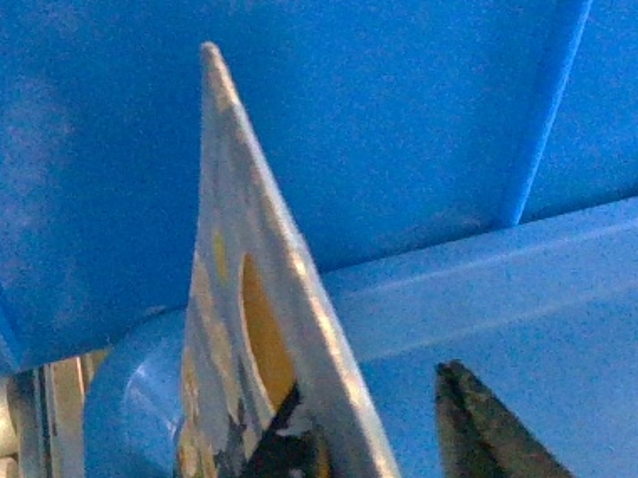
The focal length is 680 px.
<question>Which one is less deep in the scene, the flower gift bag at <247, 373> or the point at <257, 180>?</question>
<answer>the point at <257, 180></answer>
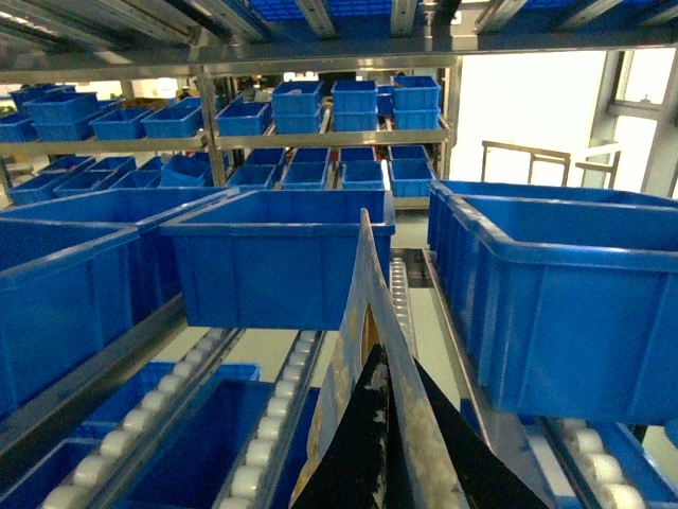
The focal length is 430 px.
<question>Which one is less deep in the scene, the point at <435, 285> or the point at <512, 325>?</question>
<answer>the point at <512, 325></answer>
